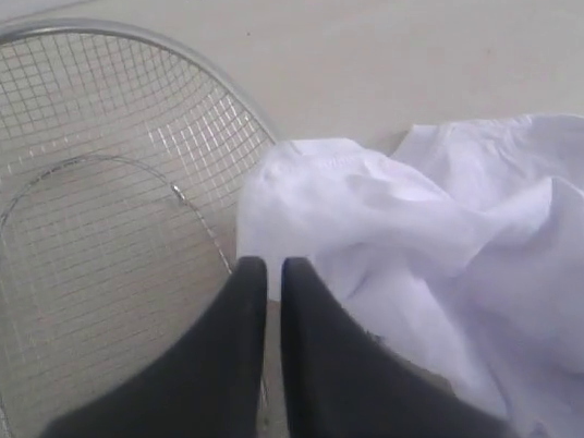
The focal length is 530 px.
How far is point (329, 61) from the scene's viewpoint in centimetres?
35.5

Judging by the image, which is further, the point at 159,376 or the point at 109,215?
the point at 109,215

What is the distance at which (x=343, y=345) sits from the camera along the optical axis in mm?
82

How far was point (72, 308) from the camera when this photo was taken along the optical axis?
287 millimetres

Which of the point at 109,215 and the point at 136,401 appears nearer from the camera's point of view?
the point at 136,401

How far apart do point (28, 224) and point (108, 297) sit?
6.0 cm

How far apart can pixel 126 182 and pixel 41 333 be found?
91mm

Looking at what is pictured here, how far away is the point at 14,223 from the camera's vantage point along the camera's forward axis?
11.54 inches

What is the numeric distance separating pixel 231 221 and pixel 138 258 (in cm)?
5.6

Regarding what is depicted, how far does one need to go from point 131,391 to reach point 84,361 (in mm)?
236

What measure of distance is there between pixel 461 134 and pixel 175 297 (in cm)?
20.7

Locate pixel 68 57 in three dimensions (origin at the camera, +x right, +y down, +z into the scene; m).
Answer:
(-0.137, -0.099, 0.323)

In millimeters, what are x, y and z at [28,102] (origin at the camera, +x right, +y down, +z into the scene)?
(-154, -68, 311)

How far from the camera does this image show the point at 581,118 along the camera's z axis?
37.9cm

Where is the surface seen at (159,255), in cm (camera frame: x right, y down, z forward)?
(-7.4, 2.0, 30.2)

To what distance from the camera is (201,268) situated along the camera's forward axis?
30.5cm

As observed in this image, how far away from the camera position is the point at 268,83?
34.4cm

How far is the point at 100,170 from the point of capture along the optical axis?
308mm

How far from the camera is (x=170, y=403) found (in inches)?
2.62

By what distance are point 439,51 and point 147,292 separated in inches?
10.03

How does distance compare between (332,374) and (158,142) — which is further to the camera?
(158,142)

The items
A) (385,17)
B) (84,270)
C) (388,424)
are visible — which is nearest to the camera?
(388,424)

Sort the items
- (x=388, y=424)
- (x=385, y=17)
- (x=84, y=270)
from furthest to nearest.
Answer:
(x=385, y=17), (x=84, y=270), (x=388, y=424)
